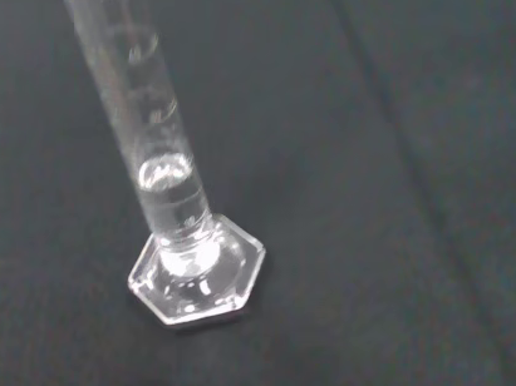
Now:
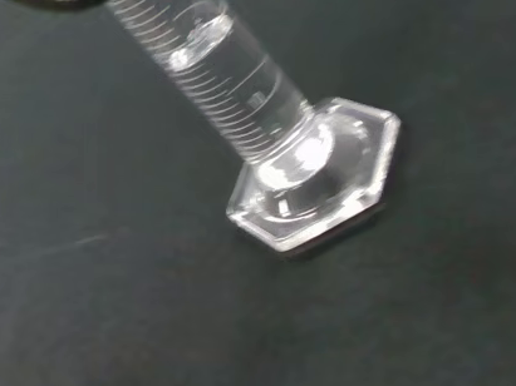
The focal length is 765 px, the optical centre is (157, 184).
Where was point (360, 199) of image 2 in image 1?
[229, 303]
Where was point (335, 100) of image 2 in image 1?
[223, 220]
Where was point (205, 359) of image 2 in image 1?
out of view
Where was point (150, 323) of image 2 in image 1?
[46, 352]
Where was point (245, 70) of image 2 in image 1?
[186, 199]
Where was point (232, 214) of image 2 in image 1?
[131, 284]
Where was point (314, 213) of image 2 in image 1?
[194, 302]
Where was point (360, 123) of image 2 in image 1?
[239, 245]
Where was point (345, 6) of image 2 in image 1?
[237, 139]
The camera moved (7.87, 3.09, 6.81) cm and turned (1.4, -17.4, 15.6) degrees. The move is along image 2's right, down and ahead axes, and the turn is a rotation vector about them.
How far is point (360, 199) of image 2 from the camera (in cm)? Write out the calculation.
In image 1: (229, 303)
Lens distortion: small
With the camera's turn undone = (229, 303) rotated by (-1.4, 17.4, -15.6) degrees = (512, 274)
Parallax in x = 512 − 360 = 152 px
Pixels from centre = 512 − 157 = 355 px
Depth = (focal length × move right − pixels from centre × move ahead) / parallax = (765 × 7.87 − 355 × 6.81) / 152 = (6020.55 − 2417.55) / 152 = 3603 / 152 = 23.7 cm
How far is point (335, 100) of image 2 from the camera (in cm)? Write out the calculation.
In image 1: (223, 220)
Lens distortion: small
With the camera's turn undone = (223, 220) rotated by (-1.4, 17.4, -15.6) degrees = (479, 188)
Parallax in x = 479 − 335 = 144 px
Pixels from centre = 479 − 157 = 322 px
Depth = (focal length × move right − pixels from centre × move ahead) / parallax = (765 × 7.87 − 322 × 6.81) / 144 = (6020.55 − 2192.82) / 144 = 3827.73 / 144 = 26.6 cm
